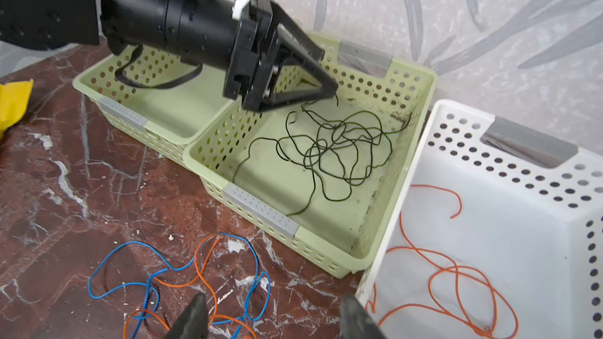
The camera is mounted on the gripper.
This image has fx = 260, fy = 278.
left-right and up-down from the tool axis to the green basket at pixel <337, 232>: Right 3 inches, down 5 inches.
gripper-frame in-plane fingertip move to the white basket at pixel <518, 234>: Right 12 inches, down 5 inches.
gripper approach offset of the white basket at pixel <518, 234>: 7 inches.
